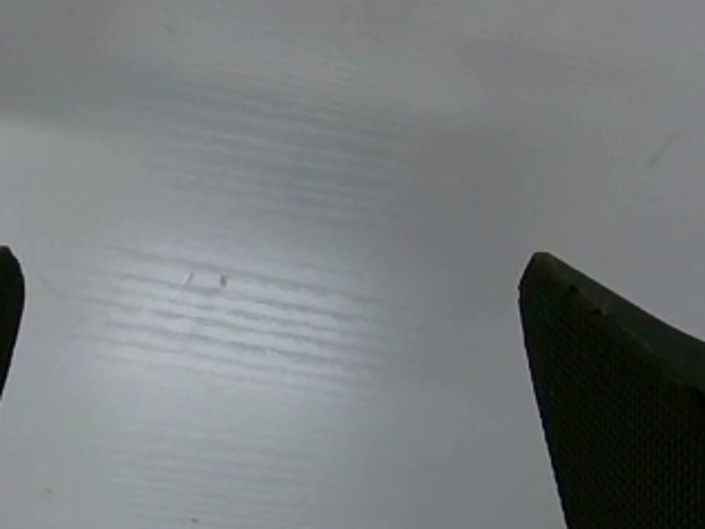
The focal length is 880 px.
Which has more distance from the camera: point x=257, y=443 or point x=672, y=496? Point x=257, y=443.
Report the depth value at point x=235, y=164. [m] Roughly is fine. 0.26 metres.
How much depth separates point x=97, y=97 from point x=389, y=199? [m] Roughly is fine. 0.04 metres.
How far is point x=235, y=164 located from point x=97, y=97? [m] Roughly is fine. 0.04 metres.
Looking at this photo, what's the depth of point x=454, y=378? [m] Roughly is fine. 0.31 metres.
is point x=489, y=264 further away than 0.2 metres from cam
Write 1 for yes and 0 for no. 1
